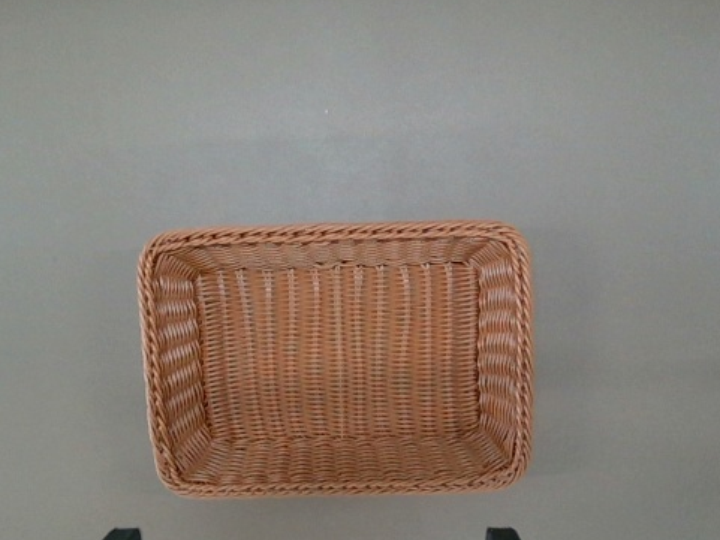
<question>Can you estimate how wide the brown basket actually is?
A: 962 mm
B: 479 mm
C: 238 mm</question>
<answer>C: 238 mm</answer>
